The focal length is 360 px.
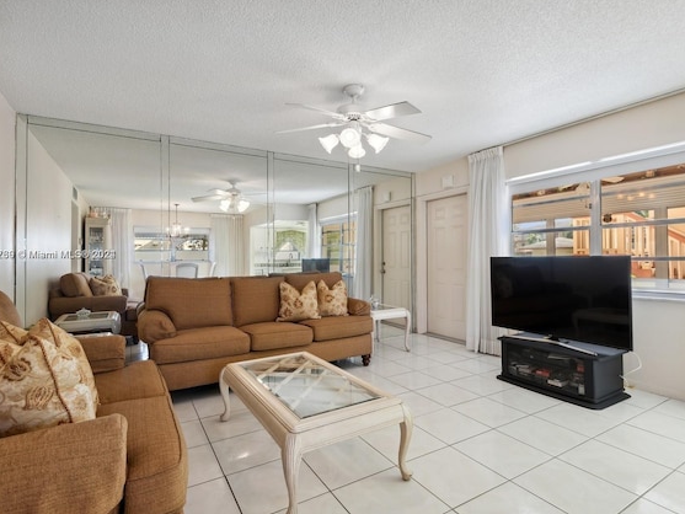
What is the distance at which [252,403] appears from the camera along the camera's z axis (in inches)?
77.4

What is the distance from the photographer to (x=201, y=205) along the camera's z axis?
421 centimetres

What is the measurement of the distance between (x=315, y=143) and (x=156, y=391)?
3.09m

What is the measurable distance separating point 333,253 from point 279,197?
1126mm

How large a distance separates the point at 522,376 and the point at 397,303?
8.43 feet

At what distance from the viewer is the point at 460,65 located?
95.4 inches

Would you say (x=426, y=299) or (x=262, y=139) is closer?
(x=262, y=139)

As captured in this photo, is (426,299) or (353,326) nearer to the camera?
(353,326)

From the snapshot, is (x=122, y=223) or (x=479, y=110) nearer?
(x=479, y=110)

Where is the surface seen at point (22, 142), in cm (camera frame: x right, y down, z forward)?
(-294, -106, 337)

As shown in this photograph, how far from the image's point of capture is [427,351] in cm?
446

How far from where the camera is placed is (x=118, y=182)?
405 cm

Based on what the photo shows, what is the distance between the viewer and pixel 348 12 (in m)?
1.93

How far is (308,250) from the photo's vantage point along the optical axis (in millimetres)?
4916

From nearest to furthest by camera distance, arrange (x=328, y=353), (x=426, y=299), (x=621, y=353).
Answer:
(x=621, y=353)
(x=328, y=353)
(x=426, y=299)

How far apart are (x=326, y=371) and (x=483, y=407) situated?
134 cm

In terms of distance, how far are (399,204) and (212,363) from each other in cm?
368

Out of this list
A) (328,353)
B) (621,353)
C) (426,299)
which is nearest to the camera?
(621,353)

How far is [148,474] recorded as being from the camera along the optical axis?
1.19m

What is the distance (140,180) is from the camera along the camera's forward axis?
4.03 metres

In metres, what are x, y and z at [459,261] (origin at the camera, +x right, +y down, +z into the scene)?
(1.63, 0.06, 4.94)

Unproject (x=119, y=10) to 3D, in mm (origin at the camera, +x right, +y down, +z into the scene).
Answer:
(-1184, -1314, 1936)

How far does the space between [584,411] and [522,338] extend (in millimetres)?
737
